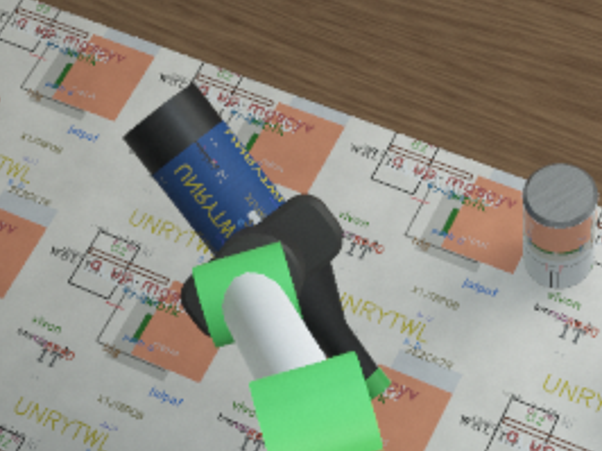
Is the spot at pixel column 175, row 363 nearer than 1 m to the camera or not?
no
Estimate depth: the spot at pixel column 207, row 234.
roughly 1.43 m
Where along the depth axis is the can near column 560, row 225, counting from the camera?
roughly 1.50 m
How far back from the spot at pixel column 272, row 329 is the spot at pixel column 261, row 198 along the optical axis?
roughly 0.34 m
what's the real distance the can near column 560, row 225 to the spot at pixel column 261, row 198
roughly 0.27 m
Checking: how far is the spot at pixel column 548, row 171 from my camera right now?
roughly 1.52 m
